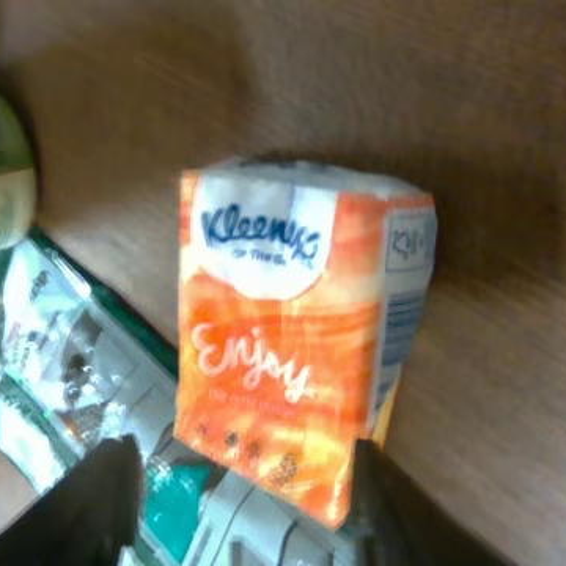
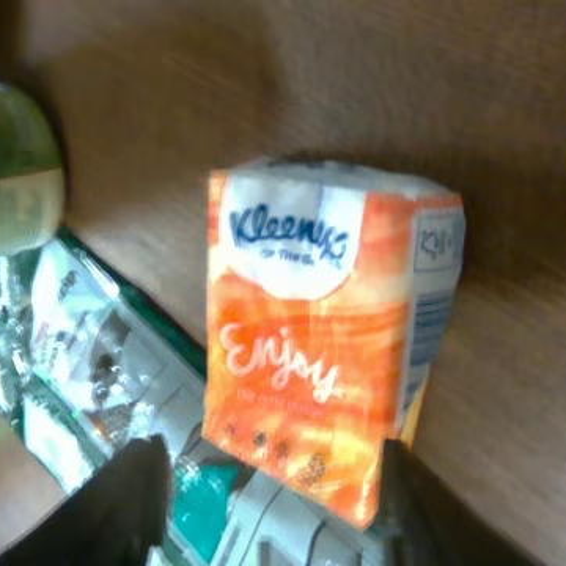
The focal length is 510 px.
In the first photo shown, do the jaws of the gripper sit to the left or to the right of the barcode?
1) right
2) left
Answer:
2) left
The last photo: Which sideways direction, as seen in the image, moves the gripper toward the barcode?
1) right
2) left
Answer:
1) right
